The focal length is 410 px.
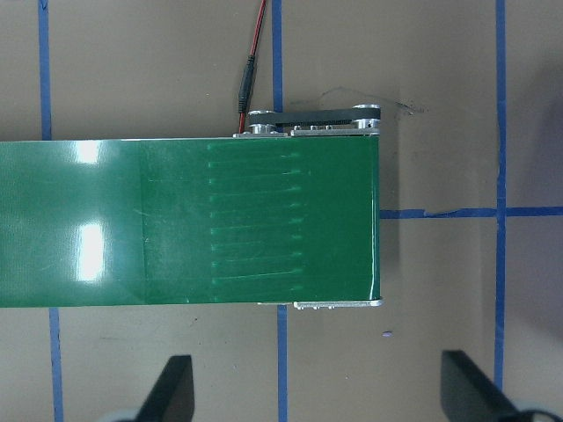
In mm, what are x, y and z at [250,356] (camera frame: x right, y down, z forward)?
(-40, 162, 443)

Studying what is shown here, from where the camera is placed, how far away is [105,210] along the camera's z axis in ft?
1.200

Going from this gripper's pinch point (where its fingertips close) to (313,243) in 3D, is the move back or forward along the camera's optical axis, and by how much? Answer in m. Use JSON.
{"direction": "forward", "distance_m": 0.210}

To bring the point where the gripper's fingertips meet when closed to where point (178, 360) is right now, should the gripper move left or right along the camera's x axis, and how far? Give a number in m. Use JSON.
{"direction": "left", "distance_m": 0.048}

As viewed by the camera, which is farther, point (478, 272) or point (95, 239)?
point (478, 272)

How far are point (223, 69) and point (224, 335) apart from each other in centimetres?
28.5

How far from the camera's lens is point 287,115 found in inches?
14.87

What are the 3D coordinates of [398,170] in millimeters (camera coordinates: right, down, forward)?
(120, -40, 436)

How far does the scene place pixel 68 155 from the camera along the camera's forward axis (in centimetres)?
36.2

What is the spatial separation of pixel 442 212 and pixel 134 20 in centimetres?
38.3

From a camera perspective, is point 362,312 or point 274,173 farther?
point 362,312

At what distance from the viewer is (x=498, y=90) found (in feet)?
1.421

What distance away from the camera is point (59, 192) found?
36.4 centimetres

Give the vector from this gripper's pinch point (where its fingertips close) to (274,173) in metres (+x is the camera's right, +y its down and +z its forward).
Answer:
(-0.022, -0.091, 0.206)

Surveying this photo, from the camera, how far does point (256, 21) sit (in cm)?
42.4

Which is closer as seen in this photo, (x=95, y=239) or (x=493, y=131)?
(x=95, y=239)

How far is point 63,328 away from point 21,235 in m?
0.128

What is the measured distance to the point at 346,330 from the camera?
444 millimetres

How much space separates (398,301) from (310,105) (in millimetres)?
231

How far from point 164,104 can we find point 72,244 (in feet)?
0.551

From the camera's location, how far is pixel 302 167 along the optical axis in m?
0.366

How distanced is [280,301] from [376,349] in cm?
14.6

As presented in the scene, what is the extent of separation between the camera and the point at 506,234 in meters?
0.442

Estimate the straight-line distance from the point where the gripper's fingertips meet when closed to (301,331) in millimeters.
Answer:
293

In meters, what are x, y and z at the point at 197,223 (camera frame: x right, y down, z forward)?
(-0.081, 0.014, 0.368)
